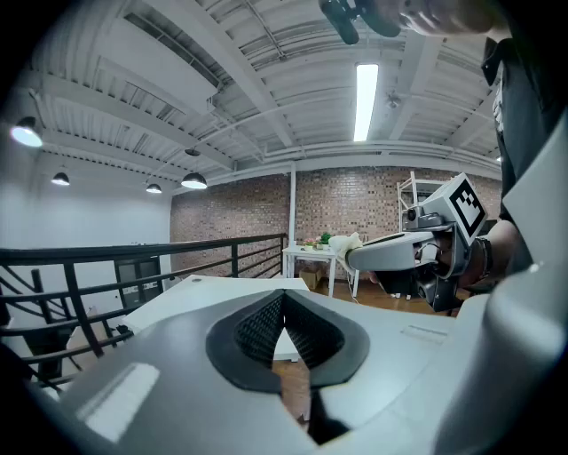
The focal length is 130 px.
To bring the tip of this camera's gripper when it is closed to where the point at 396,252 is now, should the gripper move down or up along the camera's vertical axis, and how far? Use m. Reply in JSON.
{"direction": "up", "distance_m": 0.024}

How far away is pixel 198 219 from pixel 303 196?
3.538 m

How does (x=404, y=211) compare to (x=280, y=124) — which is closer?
(x=280, y=124)

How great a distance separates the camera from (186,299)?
519 millimetres

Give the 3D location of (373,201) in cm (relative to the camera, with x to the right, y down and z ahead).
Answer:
(177.3, -49.0, 241.7)

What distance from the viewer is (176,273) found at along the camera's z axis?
82.3 centimetres

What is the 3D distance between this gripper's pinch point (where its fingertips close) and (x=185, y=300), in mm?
691

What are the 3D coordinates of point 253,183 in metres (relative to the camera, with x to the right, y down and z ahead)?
(-0.834, -1.098, 3.372)

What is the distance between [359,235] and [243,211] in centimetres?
281.4

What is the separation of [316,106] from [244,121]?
1194mm

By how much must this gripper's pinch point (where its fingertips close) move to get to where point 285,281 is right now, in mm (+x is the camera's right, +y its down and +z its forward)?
(-8, 318, 747)

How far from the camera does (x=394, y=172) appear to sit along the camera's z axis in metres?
2.275

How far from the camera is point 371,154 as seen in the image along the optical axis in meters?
2.461

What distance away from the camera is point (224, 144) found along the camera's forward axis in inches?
105.78

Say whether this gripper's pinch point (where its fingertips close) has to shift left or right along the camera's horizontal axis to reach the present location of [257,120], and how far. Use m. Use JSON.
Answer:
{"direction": "left", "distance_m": 0.503}

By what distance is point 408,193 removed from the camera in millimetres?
2161

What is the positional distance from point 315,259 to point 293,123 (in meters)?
2.469

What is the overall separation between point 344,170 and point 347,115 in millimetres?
1085

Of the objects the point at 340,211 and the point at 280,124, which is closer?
the point at 280,124

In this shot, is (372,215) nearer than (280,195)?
Yes

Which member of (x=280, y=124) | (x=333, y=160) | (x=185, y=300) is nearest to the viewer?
(x=185, y=300)

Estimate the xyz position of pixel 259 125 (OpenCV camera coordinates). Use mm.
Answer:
(-488, -1892, 2185)

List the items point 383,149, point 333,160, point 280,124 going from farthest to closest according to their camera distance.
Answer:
1. point 333,160
2. point 383,149
3. point 280,124

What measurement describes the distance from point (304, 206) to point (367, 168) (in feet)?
5.250

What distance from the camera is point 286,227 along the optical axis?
302.7 centimetres

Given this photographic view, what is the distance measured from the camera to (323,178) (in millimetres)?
2767

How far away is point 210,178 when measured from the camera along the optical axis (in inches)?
152.06
